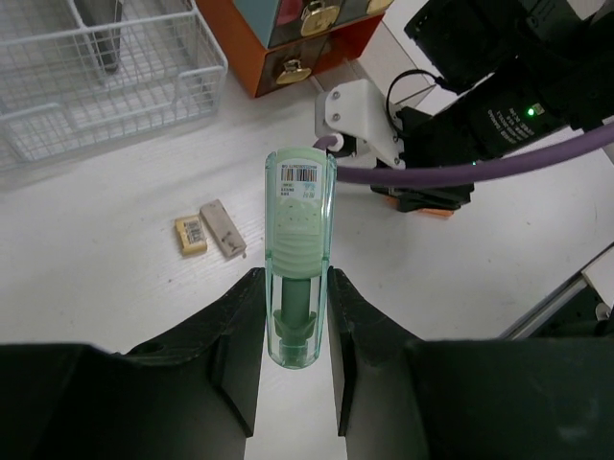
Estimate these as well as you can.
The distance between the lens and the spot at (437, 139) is 29.0 centimeters.
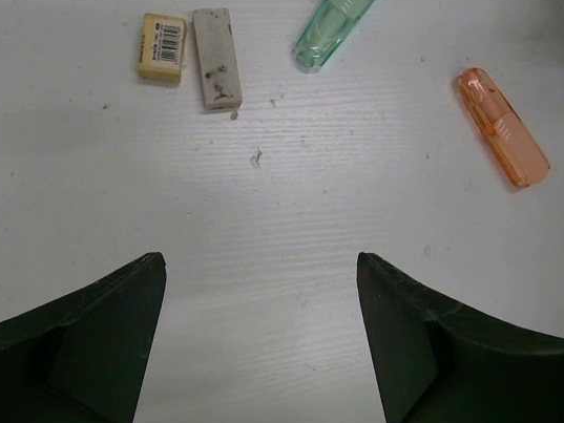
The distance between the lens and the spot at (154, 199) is 22.4 centimeters.
